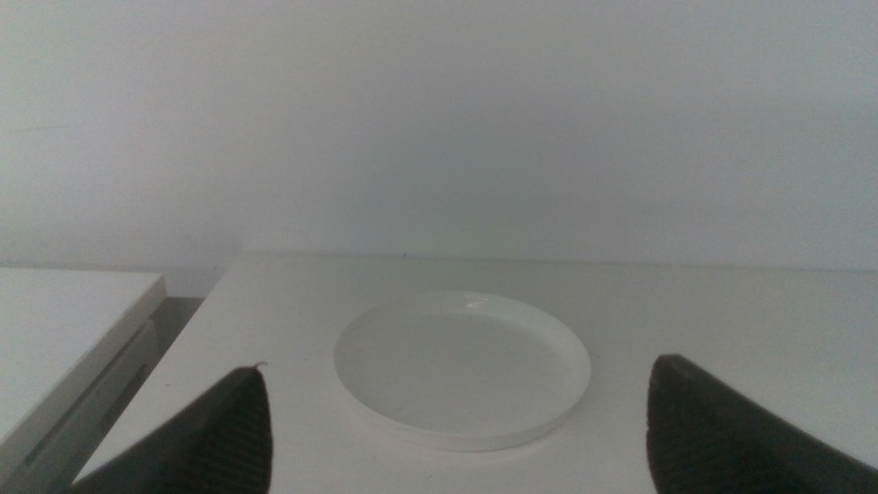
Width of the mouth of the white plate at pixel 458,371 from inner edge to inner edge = 0.183 m
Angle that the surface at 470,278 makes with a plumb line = 90 degrees
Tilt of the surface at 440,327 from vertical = 88 degrees
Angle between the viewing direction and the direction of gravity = 67 degrees
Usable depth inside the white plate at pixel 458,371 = 0.015 m
